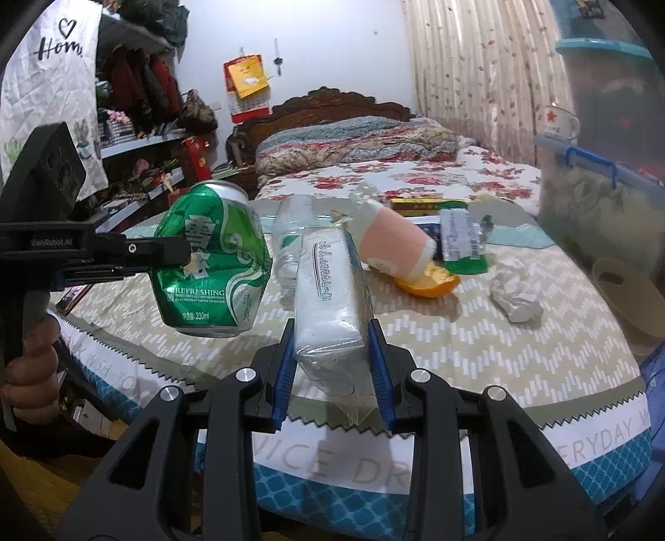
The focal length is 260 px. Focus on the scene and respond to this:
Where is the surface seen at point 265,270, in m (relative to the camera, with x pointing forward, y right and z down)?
(0.175, -0.046, 0.002)

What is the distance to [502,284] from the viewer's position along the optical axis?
21.5cm

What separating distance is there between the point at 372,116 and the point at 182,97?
177.3cm

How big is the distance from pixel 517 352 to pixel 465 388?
66 millimetres

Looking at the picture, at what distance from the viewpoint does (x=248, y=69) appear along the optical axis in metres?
1.715

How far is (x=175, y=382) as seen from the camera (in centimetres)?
18.0

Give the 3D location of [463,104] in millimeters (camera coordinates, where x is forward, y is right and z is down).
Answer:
(1400, 946, -1177)

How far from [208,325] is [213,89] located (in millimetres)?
2558

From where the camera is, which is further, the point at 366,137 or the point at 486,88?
the point at 366,137

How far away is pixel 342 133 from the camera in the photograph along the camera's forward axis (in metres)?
1.865

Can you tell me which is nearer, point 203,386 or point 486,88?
point 203,386

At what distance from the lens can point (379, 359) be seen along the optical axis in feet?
0.297

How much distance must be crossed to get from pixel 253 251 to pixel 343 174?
43.41 inches

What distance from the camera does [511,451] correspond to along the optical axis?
41 millimetres

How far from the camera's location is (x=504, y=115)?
1.088 metres

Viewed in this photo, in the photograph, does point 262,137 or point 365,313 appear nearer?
point 365,313

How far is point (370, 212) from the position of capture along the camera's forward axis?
0.229m
